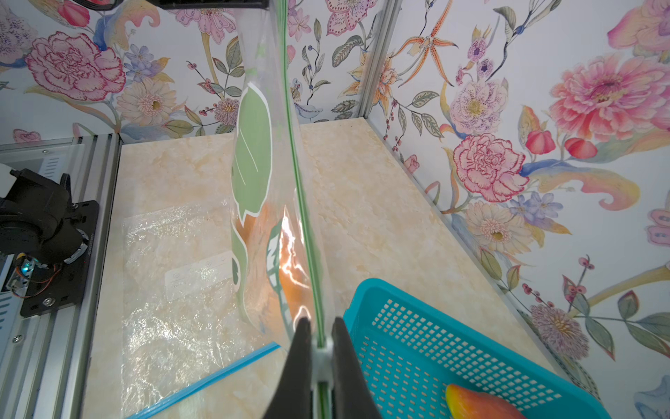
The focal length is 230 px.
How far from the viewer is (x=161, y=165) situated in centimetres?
56.9

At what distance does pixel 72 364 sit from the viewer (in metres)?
0.333

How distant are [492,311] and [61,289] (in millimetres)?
771

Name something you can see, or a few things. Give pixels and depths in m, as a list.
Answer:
- small white slider [323, 357]: 0.081 m

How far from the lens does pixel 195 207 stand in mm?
514

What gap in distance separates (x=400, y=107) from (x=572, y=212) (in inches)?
17.92

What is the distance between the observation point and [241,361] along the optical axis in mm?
361

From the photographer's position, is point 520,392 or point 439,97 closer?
point 520,392

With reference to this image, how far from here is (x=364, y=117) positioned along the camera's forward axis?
0.851 meters

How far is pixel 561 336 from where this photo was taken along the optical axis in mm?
441

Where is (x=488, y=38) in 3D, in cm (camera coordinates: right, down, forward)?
(30.7, -28.7, 44.5)

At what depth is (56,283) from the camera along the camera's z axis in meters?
0.380

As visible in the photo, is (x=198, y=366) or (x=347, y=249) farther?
(x=347, y=249)

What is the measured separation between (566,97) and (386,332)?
0.452m

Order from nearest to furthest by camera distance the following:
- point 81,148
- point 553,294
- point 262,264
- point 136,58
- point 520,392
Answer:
point 262,264 < point 520,392 < point 553,294 < point 136,58 < point 81,148

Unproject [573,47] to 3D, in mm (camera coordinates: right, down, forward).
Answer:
(366, -212, 347)

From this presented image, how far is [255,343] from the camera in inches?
14.91

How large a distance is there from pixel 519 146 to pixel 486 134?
0.066 metres
